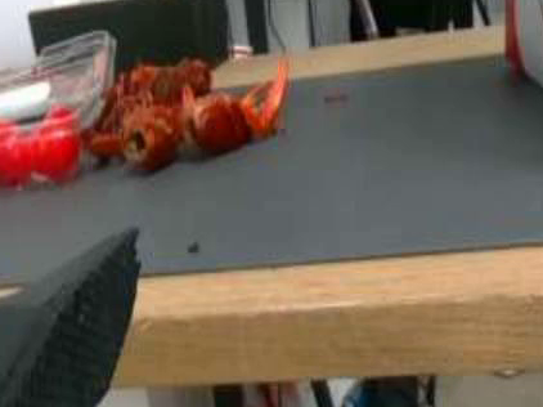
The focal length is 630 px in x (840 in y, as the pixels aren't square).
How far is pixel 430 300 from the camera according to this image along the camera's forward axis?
0.202 m

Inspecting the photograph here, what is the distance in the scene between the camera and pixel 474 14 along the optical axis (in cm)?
221.2

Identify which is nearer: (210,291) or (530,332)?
(530,332)

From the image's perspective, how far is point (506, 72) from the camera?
1.653 feet

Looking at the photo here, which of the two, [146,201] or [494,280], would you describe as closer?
[494,280]

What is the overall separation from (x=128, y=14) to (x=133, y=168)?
432mm

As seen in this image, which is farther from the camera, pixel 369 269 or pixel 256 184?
pixel 256 184

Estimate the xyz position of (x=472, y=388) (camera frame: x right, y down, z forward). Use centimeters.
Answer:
(52.7, 36.0, 156.4)

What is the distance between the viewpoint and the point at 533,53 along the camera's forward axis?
403 millimetres

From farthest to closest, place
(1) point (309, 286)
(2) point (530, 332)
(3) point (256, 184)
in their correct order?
1. (3) point (256, 184)
2. (1) point (309, 286)
3. (2) point (530, 332)

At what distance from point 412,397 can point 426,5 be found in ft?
5.066

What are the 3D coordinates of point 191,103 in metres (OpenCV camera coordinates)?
(-0.047, -0.046, 0.397)

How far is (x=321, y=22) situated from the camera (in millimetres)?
2219

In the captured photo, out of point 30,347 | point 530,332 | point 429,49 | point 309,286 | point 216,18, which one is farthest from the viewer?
point 216,18

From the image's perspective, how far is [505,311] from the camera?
19.6cm

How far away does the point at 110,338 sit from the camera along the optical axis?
0.111 metres

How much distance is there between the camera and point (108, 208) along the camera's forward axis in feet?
1.136

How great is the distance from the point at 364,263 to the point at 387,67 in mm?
409

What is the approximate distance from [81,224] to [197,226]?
69 mm

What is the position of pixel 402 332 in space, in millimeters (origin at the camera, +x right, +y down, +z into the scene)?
(45, 33, 206)

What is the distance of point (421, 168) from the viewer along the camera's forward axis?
1.038 ft

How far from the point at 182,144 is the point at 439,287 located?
0.243 meters
